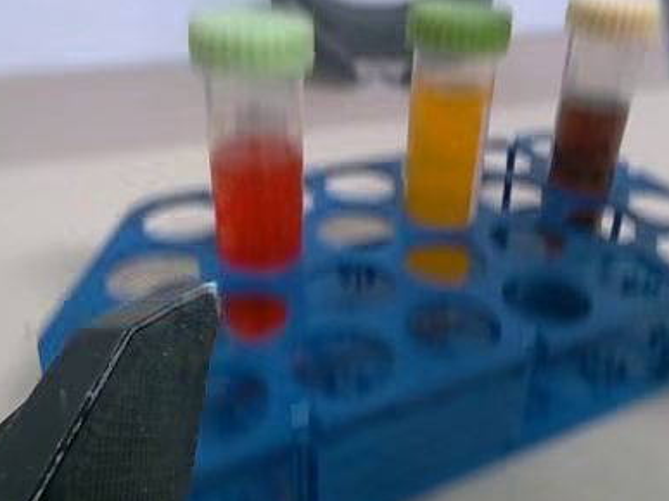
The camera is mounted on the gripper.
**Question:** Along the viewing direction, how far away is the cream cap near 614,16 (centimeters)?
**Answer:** 22.3 cm.

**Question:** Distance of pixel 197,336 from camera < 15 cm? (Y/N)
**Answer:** Y.

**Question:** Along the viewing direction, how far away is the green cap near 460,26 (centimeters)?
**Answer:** 19.7 cm.

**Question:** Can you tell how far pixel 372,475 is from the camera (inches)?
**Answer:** 7.1 in.

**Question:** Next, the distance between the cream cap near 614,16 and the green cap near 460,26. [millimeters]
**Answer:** 65 mm.

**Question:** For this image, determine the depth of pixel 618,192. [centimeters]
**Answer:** 26.4 cm.

